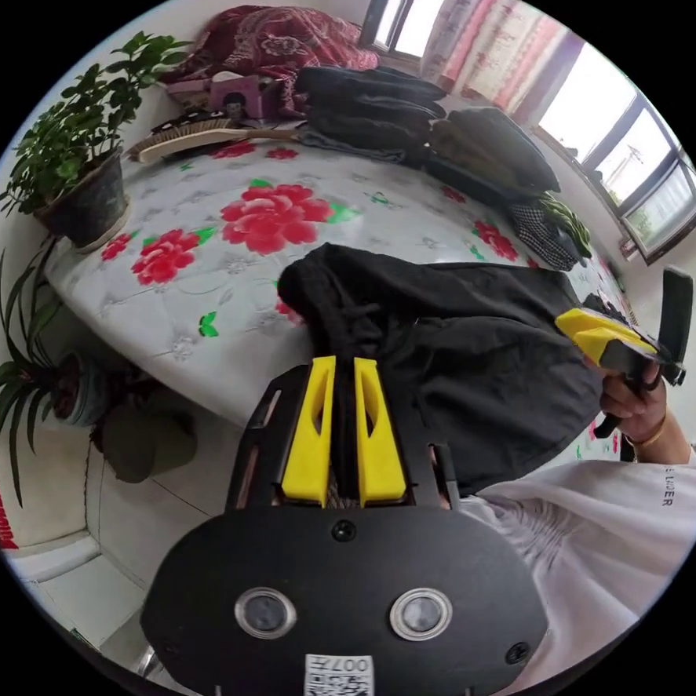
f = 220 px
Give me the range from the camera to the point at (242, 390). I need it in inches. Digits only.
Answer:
8.8
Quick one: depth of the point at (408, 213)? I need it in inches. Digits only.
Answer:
15.7
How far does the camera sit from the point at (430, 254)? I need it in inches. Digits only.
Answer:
14.3
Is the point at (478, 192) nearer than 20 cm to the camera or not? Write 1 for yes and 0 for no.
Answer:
0
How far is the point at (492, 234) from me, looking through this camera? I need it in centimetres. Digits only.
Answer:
46.7
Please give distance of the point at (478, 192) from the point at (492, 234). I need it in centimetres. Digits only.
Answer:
16.3
